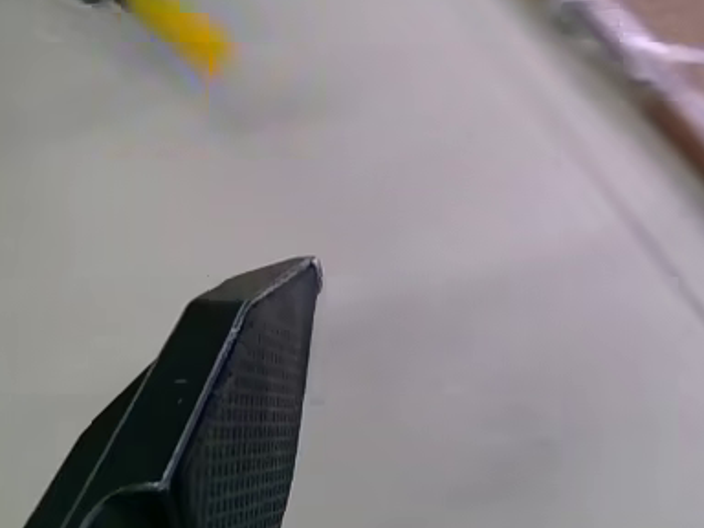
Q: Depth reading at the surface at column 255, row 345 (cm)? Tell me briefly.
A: The estimated depth of the surface at column 255, row 345 from the camera is 7.7 cm.
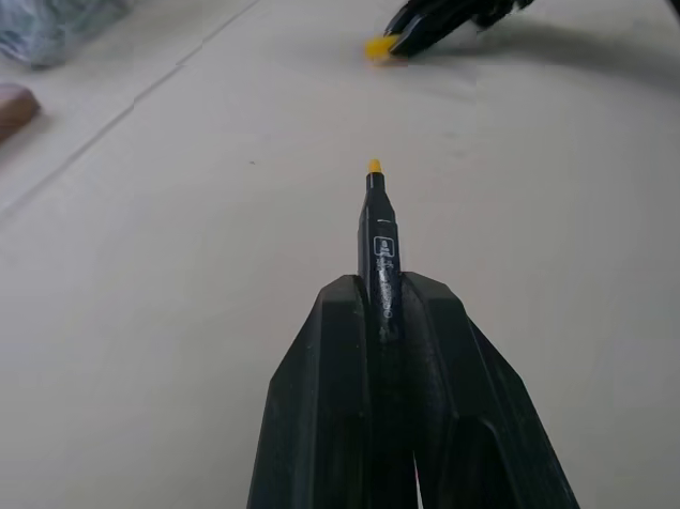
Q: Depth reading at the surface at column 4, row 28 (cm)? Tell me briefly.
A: The estimated depth of the surface at column 4, row 28 from the camera is 29.2 cm.
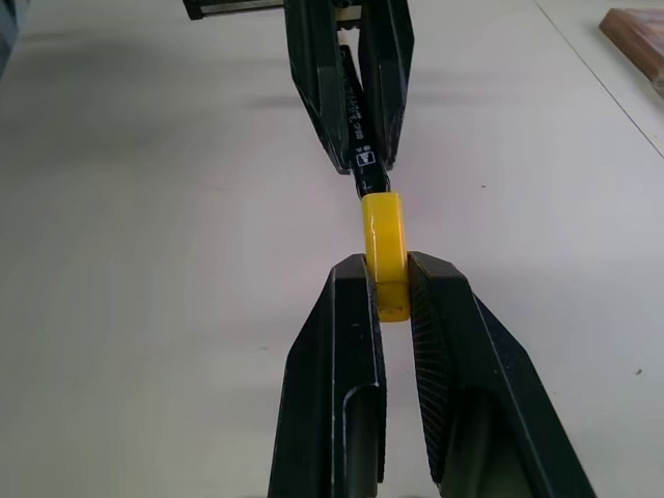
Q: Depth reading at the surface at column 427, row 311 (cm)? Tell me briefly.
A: The estimated depth of the surface at column 427, row 311 from the camera is 7.5 cm.
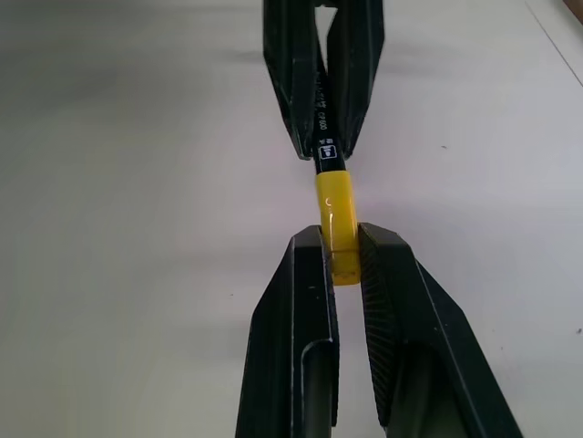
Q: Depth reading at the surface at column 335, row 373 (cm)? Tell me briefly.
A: The estimated depth of the surface at column 335, row 373 from the camera is 6.2 cm.
